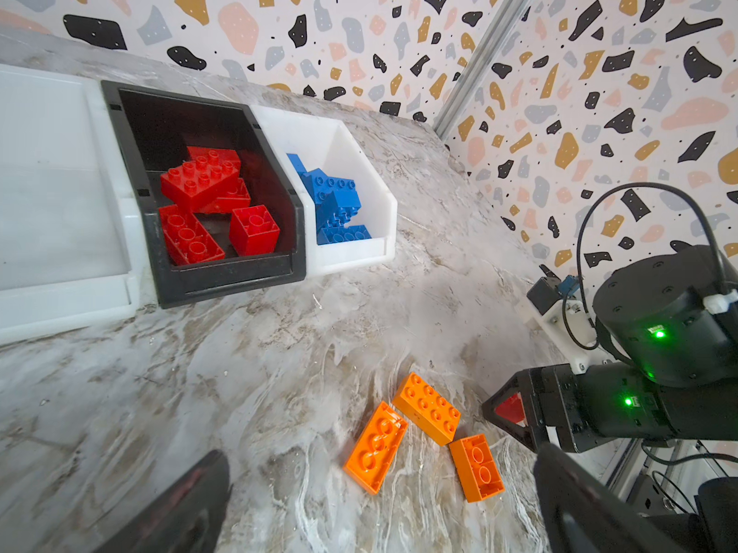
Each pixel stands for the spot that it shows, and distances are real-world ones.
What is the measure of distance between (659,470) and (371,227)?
503mm

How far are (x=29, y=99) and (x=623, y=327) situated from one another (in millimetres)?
446

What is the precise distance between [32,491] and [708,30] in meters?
0.900

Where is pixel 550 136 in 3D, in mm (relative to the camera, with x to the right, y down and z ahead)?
(382, -273, 648)

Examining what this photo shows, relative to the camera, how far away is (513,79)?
691 millimetres

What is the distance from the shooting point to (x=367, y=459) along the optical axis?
0.832 feet

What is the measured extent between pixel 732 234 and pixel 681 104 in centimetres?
21.2

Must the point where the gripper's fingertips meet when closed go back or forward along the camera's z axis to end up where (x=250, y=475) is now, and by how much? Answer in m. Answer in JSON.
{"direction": "forward", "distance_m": 0.130}

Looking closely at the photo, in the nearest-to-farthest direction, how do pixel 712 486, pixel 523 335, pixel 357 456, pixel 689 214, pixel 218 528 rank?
pixel 218 528 → pixel 357 456 → pixel 712 486 → pixel 523 335 → pixel 689 214

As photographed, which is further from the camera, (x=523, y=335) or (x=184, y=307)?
(x=523, y=335)

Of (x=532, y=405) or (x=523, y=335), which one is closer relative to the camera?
(x=532, y=405)

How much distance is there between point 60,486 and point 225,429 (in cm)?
8.8

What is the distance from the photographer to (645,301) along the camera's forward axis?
185mm

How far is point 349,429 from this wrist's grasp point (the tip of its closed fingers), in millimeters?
193

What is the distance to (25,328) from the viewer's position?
7.55 inches

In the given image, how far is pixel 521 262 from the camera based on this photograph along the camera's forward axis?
591 millimetres

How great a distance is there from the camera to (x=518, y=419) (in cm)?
31.2

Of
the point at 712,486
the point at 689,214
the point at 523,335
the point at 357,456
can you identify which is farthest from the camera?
the point at 689,214

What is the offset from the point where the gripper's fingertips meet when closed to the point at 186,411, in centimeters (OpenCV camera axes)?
(-13.6, 3.7, 13.6)

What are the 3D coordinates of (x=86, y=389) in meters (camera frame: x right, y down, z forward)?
(-0.189, 0.071, 0.212)

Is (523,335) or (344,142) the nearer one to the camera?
(344,142)

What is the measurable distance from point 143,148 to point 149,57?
24.9 cm

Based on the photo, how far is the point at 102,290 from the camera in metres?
0.213

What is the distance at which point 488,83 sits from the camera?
73.4cm

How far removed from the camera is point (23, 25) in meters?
0.394

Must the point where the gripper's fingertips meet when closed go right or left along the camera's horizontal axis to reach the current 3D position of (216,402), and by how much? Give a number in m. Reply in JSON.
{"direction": "left", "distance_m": 0.119}

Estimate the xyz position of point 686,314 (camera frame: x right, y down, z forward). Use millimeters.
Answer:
(179, 20, 167)
